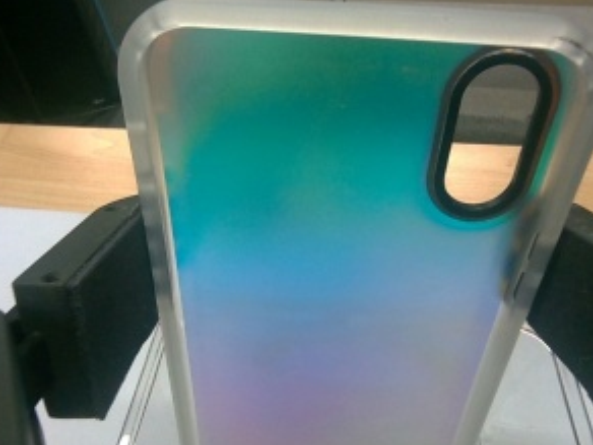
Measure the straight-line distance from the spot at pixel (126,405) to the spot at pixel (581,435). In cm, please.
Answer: 17.0 cm
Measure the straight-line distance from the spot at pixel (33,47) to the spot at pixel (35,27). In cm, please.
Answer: 5.6 cm
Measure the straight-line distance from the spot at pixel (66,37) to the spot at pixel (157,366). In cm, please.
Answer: 134.2 cm
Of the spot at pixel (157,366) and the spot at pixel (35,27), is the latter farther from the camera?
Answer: yep
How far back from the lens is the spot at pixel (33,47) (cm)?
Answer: 120.6 cm
